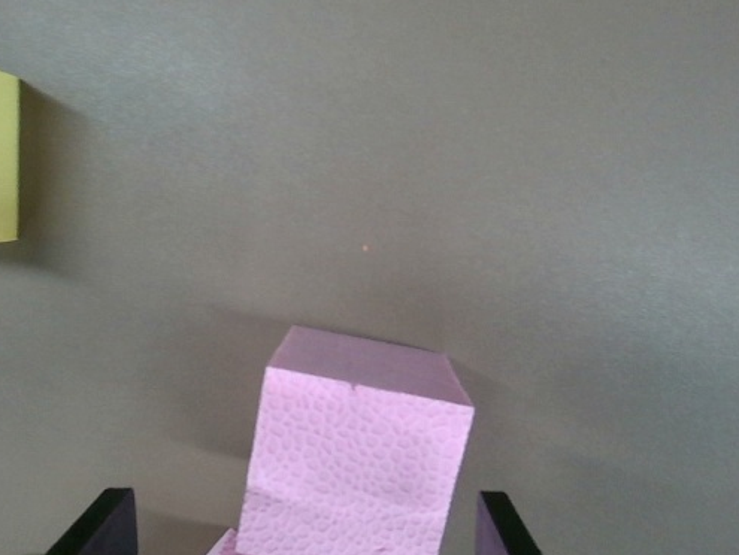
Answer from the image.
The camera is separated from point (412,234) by 219 mm.
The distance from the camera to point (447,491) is 167 mm.
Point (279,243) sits 221 mm from the camera.
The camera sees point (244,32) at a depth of 212 mm.
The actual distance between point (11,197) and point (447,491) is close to 192 mm.
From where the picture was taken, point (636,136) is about 214 mm away.
